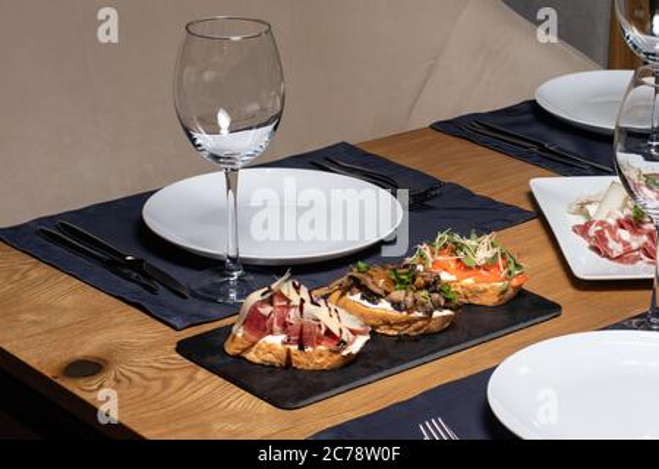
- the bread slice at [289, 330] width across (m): 0.06
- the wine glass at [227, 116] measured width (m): 0.08
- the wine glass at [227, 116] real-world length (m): 0.23
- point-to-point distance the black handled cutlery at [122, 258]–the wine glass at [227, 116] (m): 0.18
